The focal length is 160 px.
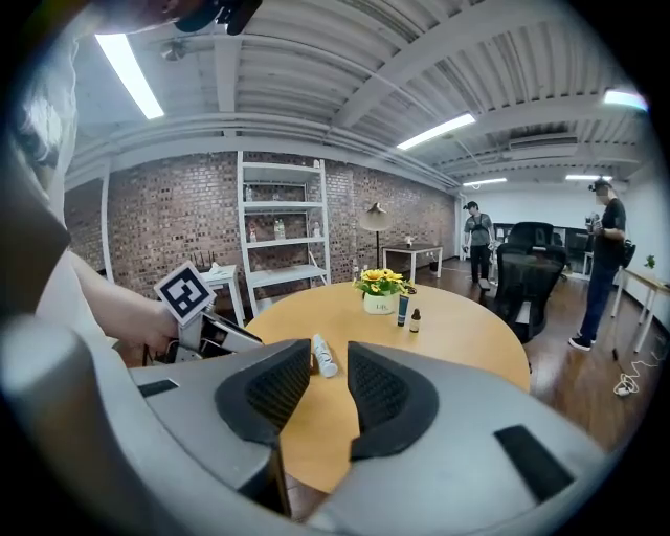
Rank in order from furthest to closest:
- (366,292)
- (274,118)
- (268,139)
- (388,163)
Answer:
(388,163) → (268,139) → (274,118) → (366,292)

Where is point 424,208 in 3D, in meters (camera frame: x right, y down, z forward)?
(2.596, -1.486, 3.941)

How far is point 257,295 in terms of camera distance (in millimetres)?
2238

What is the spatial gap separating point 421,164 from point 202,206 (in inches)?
165.56

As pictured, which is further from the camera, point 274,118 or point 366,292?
point 274,118

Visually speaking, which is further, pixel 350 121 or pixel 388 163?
pixel 388 163

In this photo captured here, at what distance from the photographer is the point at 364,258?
3.108 metres

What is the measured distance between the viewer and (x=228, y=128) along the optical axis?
148.3 centimetres

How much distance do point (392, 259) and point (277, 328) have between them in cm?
335.2

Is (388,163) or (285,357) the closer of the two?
(285,357)

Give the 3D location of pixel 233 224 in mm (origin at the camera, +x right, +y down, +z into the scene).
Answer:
(-1374, -524, 1987)

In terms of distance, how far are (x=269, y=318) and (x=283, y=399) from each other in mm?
619

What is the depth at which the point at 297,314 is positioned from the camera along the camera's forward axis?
65.6cm

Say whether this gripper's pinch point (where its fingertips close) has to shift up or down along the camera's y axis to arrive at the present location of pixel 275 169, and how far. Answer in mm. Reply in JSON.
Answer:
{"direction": "up", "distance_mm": 1095}

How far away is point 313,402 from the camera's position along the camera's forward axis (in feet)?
0.861

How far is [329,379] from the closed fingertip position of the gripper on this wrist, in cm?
31.4

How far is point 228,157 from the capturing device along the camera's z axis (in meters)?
1.789

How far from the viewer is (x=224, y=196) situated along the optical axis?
1.864m

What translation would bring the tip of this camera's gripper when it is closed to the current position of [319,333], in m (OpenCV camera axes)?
(-0.035, 0.194, 0.409)

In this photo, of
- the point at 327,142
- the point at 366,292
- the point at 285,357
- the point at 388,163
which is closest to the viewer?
the point at 285,357

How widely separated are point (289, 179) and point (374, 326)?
217.0 cm

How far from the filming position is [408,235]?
370.5 centimetres

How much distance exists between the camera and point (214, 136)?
5.272 ft

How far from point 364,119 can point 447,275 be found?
12.150ft

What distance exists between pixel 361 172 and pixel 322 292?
2.815 meters

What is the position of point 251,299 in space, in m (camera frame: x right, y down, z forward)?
(-0.876, 0.418, 1.597)

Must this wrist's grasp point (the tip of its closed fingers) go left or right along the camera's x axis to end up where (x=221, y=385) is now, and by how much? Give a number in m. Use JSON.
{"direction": "left", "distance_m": 0.035}
